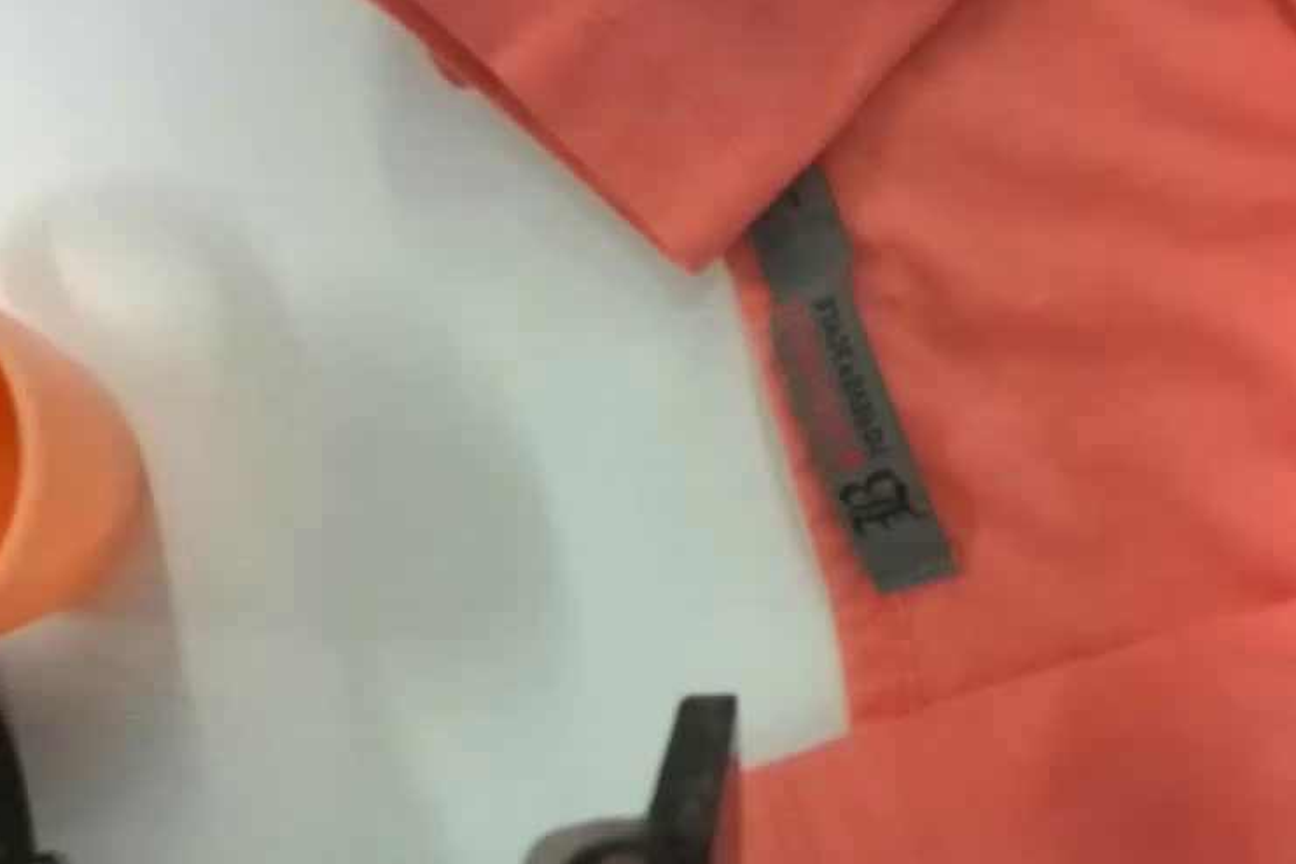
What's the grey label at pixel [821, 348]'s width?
About 0.6 inches
